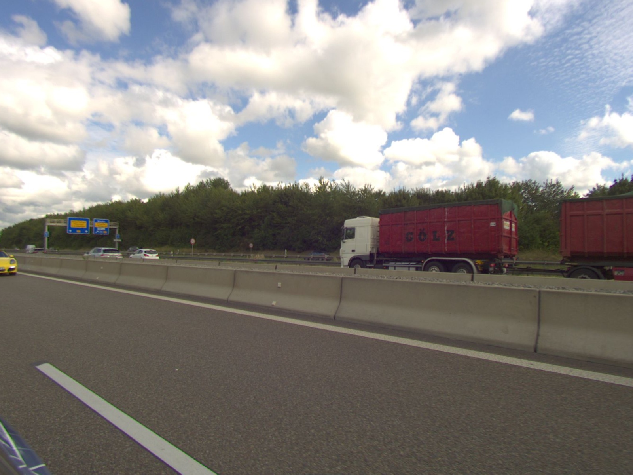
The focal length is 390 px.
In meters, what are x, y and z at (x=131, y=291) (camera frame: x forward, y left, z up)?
(13.07, 6.12, -1.72)

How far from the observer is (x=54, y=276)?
63.7 feet

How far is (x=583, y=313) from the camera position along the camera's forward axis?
5092mm

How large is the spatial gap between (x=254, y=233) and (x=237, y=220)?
13.9 ft

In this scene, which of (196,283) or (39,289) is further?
(39,289)

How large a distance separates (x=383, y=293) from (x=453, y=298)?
1.28 m

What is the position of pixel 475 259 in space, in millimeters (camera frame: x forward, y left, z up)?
(19189, -7733, -1013)

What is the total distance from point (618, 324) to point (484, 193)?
4561 cm

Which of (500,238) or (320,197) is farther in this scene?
(320,197)

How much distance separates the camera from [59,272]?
19262mm

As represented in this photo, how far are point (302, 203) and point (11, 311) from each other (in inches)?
2345

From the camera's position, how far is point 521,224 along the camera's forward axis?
56.6 ft

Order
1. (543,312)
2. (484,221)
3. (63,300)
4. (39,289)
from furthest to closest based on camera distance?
(484,221) > (39,289) > (63,300) > (543,312)

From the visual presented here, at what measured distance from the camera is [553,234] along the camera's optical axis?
17.4m

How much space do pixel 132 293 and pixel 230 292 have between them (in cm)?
439

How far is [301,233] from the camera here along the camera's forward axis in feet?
216

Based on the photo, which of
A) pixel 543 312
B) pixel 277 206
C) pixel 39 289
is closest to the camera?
pixel 543 312

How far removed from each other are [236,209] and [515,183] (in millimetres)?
50266

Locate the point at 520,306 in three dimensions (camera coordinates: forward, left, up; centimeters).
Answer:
(558, -290, -95)

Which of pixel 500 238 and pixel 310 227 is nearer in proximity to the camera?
pixel 500 238

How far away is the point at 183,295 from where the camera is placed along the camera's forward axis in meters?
11.3

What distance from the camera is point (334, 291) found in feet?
25.6

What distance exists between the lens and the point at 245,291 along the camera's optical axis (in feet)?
31.7
